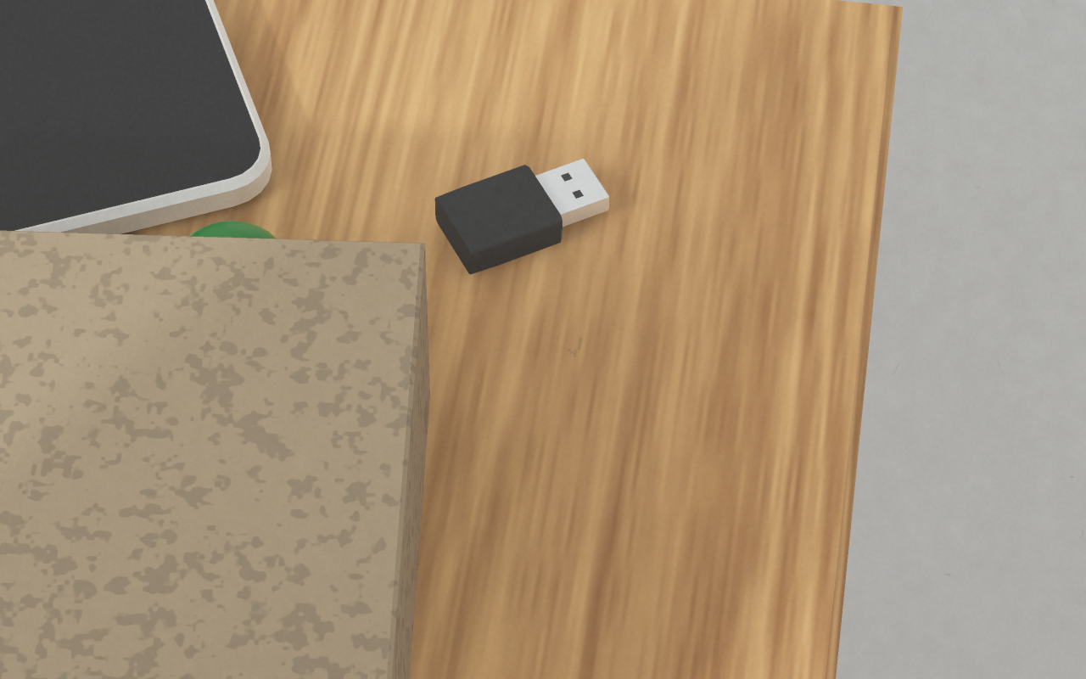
Input: how much further back is the point at [1006, 363] compared to the point at [372, 256]
Roughly is fine.
Output: approximately 105 centimetres
Input: how much further back is the point at [1006, 192] compared to the point at [379, 640]
Roughly is fine.
Output: approximately 117 centimetres
Input: Let me know the depth of the USB stick @ [517, 212]. Roughly is fine.
Output: approximately 68 centimetres
Input: please estimate depth for the point at [344, 309]
Roughly is fine.
Output: approximately 62 centimetres
